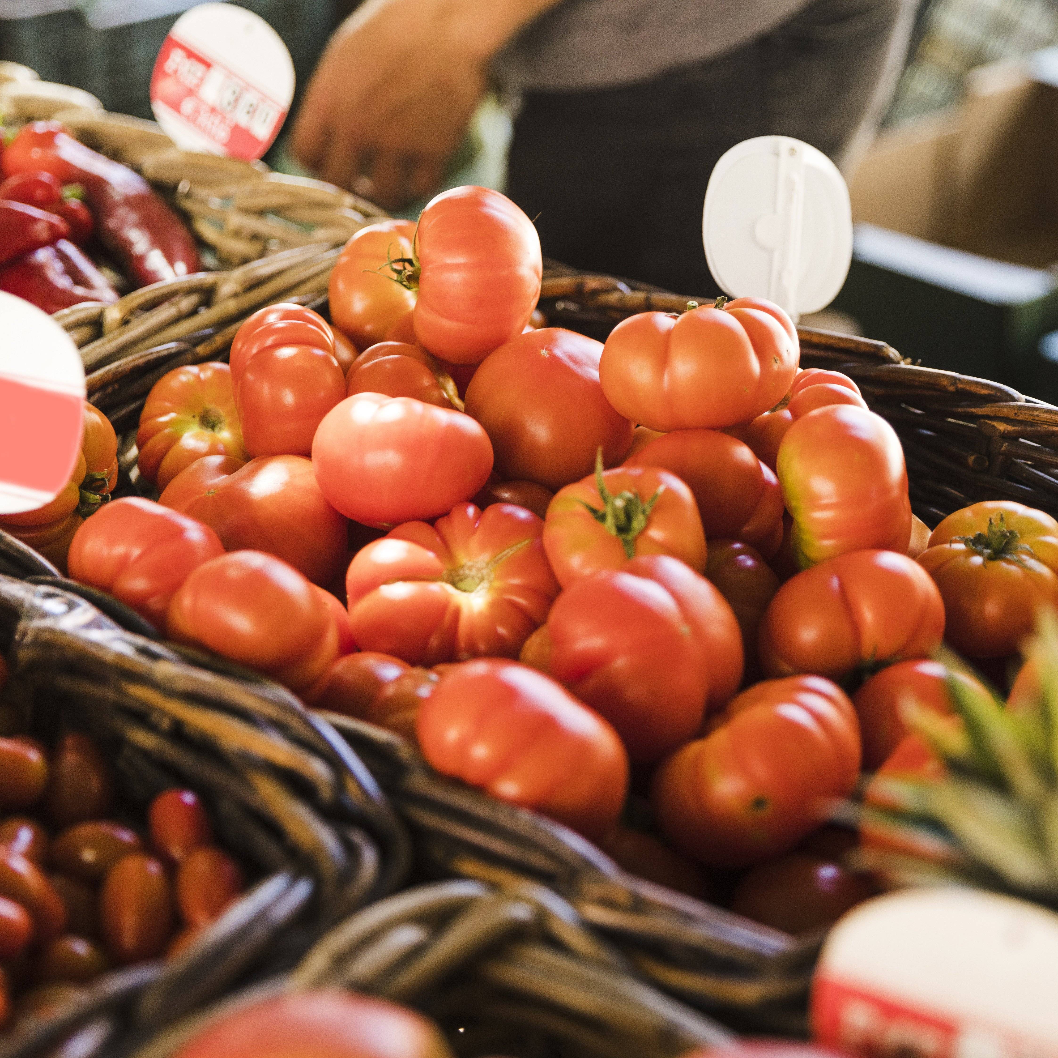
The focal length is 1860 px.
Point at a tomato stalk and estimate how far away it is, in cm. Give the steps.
Position in the image: (622, 511)
Endpoints: (597, 449), (638, 536)
Apparent size = sqrt((638 - 597)^2 + (536 - 449)^2) = 96 px
True size ≈ 3.4 cm
Distance from the camera = focal length * true size / apparent size = 1860 * 3.4 / 96 = 65.9 cm
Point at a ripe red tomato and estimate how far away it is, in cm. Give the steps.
Position in the image: (452, 586)
Endpoints: (349, 614), (546, 562)
Apparent size = sqrt((546 - 349)^2 + (614 - 562)^2) = 204 px
True size ≈ 7.6 cm
Distance from the camera = focal length * true size / apparent size = 1860 * 7.6 / 204 = 69.3 cm
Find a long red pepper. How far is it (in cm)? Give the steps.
Position in the image: (111, 202)
Endpoints: (24, 127), (192, 271)
Apparent size = sqrt((192 - 24)^2 + (271 - 127)^2) = 221 px
True size ≈ 12.2 cm
Distance from the camera = focal length * true size / apparent size = 1860 * 12.2 / 221 = 102.7 cm
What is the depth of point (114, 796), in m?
0.618
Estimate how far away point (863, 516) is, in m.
0.692
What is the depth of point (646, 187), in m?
1.218
